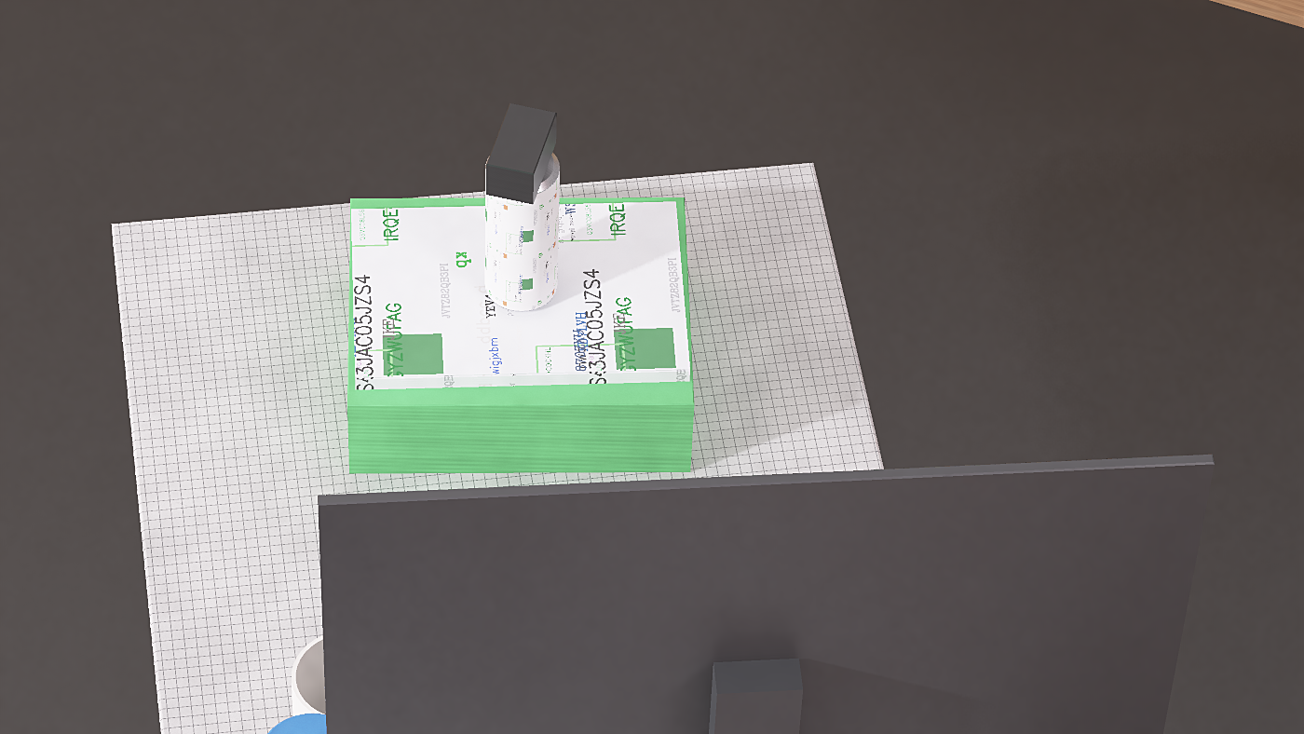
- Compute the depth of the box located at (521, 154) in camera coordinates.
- roughly 3.32 m
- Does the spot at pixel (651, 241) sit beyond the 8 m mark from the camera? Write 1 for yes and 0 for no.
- 0
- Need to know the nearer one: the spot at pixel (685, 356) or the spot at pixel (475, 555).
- the spot at pixel (475, 555)
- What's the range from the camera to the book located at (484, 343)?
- roughly 3.43 m
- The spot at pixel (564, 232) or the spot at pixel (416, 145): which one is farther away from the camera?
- the spot at pixel (416, 145)
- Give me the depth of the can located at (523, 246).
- roughly 3.39 m
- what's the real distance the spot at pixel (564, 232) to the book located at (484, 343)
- roughly 0.12 m
